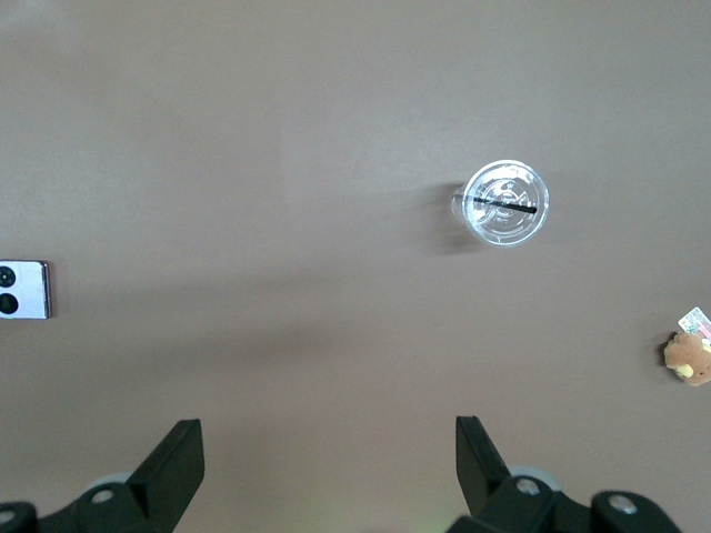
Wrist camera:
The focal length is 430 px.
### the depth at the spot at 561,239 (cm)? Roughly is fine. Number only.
63

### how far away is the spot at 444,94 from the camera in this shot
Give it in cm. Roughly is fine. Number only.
60

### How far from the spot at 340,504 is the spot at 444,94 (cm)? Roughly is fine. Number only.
65

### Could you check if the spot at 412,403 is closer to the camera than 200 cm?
yes

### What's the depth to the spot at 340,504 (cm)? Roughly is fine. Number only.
69

